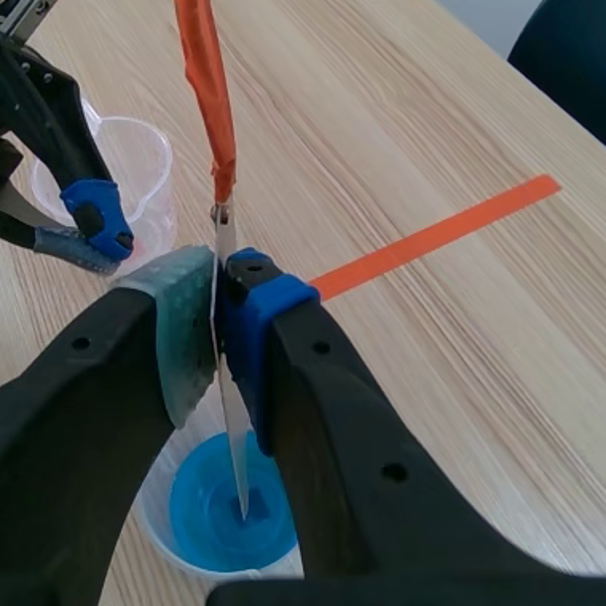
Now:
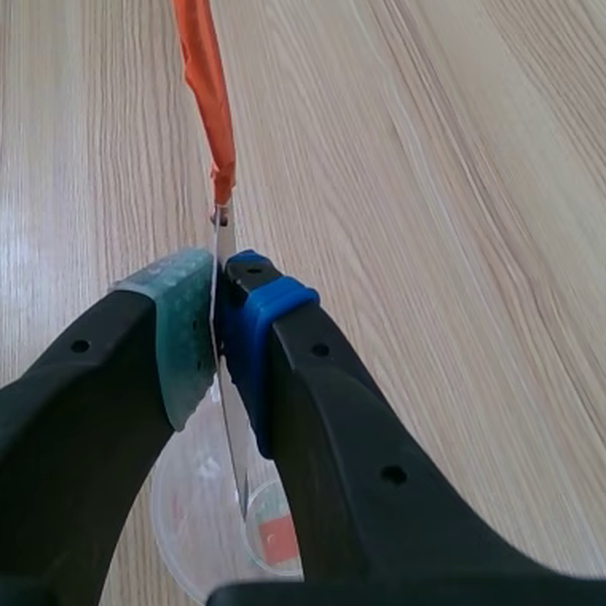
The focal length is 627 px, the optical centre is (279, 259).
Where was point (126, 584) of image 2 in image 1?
[32, 303]
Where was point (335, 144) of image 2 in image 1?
[131, 43]
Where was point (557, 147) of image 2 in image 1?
[278, 20]
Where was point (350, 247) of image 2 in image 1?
[150, 97]
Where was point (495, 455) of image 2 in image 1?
[258, 181]
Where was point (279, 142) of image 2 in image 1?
[91, 49]
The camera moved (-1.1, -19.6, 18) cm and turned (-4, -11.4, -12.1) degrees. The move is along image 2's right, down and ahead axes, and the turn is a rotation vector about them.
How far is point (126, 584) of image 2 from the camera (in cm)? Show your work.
Same point in image 1: (32, 303)
Lens distortion: small
Corrected for the turn = (32, 303) rotated by (4, 11.4, 12.1) degrees = (167, 221)
Parallax in y = 221 - 584 = -363 px
Pixels from centre = 221 - 259 = -38 px
Depth = (focal length * move down - pixels from centre * move ahead) / parallax = (627 * (-19.6) - (-38) * 18) / (-363) = (-12289.2 - (-684)) / (-363) = -11605.2 / (-363) = 32.0 cm
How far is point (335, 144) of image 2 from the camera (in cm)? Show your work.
Same point in image 1: (131, 43)
Lens distortion: small
Corrected for the turn = (131, 43) rotated by (4, 11.4, 12.1) degrees = (308, -16)
Parallax in y = -16 - 144 = -160 px
Pixels from centre = -16 - 259 = -275 px
Depth = (focal length * move down - pixels from centre * move ahead) / parallax = (627 * (-19.6) - (-275) * 18) / (-160) = (-12289.2 - (-4950)) / (-160) = -7339.2 / (-160) = 45.9 cm
